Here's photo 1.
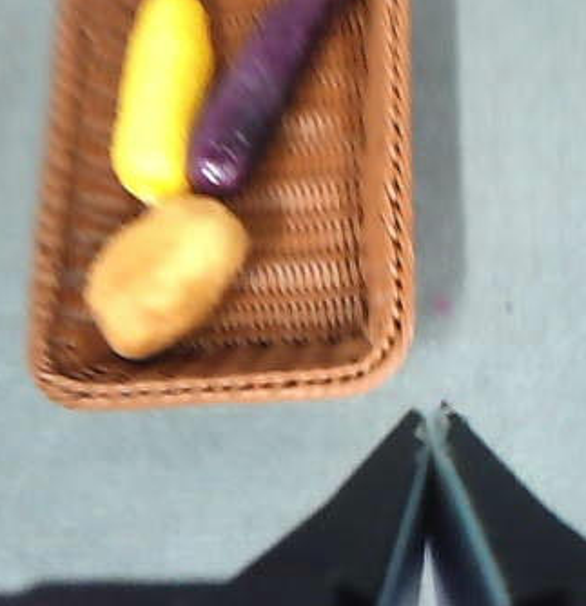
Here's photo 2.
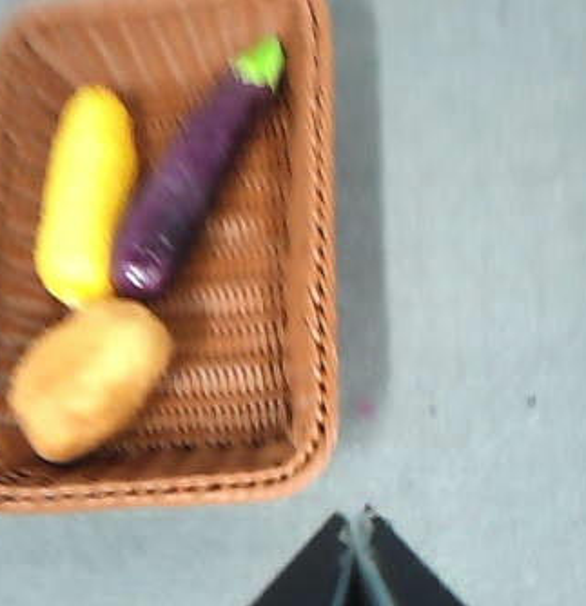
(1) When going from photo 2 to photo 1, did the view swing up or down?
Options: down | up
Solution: down
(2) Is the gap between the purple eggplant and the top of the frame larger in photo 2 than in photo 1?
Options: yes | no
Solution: yes
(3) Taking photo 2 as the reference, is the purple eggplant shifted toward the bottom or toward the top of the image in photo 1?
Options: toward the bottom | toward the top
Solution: toward the top
